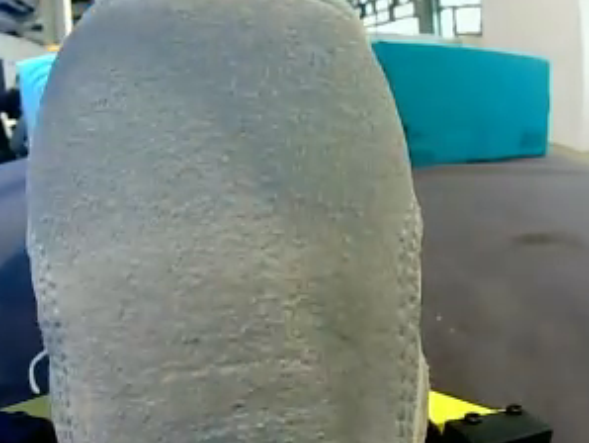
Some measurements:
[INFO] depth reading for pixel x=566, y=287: 198 millimeters
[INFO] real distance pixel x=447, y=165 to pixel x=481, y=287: 280 millimeters
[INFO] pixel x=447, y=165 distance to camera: 457 millimeters
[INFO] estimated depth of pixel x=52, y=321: 60 millimeters
